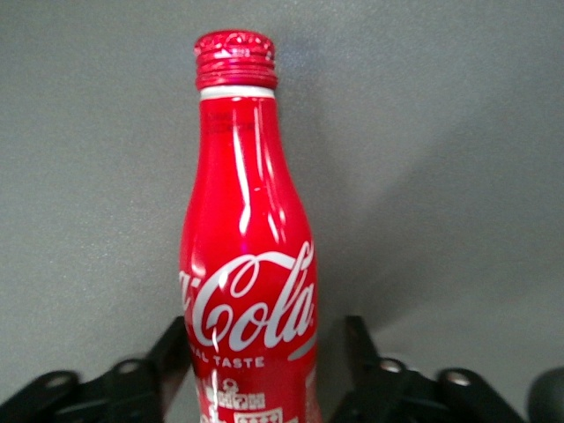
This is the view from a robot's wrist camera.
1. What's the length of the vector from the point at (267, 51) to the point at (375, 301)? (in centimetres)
~11.7cm.
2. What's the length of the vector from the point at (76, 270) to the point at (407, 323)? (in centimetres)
~16.0cm.
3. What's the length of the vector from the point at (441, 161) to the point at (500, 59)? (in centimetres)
~4.7cm.
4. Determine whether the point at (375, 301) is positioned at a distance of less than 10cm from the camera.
No.
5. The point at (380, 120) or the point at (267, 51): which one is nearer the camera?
The point at (267, 51).
